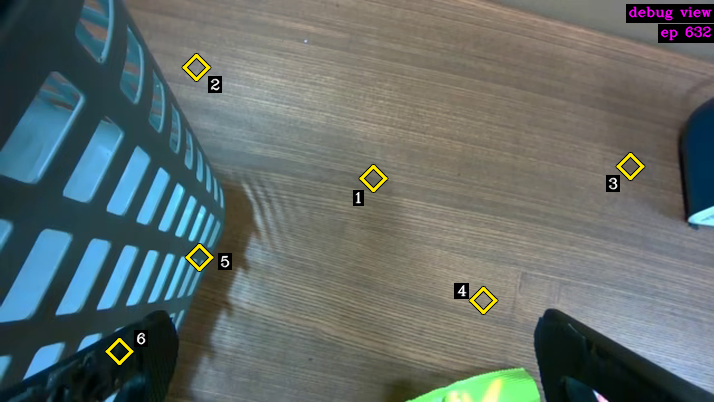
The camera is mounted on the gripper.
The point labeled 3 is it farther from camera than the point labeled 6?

Yes.

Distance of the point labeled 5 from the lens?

27.6 cm.

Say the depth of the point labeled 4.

31.9 cm.

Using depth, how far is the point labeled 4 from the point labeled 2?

35.5 cm.

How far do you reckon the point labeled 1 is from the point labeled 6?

28.1 cm.

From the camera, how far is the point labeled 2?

36.2 cm.

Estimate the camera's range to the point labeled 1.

34.3 cm.

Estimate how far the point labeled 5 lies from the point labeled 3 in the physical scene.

41.2 cm.

